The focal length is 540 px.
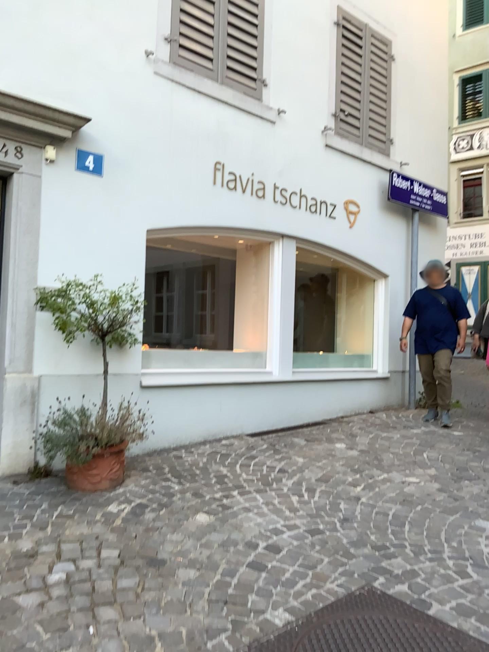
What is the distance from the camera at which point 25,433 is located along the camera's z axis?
351cm

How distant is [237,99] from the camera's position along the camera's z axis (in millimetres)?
4824

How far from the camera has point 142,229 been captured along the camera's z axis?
13.6ft

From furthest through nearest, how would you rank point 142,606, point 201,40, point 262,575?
1. point 201,40
2. point 262,575
3. point 142,606

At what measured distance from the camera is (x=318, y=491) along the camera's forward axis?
3457mm

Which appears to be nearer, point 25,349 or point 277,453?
point 25,349

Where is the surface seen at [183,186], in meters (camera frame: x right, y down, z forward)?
(-0.49, -1.08, 4.42)

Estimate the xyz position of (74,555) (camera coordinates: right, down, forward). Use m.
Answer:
(-0.77, 1.07, 2.47)

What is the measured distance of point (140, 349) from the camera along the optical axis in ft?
13.1

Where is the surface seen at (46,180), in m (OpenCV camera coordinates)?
(-1.33, -0.93, 3.66)

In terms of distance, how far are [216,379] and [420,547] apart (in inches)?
91.2

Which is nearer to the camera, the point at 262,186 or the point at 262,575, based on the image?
the point at 262,575

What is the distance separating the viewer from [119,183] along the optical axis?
4.03 metres

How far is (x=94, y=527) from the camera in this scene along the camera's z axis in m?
2.78

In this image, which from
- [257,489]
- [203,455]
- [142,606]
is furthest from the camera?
[203,455]

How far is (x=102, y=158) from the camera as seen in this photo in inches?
155

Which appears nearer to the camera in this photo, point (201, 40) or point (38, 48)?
point (38, 48)

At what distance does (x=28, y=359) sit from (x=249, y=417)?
6.68ft

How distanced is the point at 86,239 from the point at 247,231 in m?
1.49

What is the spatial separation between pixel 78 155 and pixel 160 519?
2504mm

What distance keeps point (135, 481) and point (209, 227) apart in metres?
2.12

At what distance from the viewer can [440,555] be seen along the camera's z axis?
8.72 ft

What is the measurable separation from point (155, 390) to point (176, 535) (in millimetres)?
1646
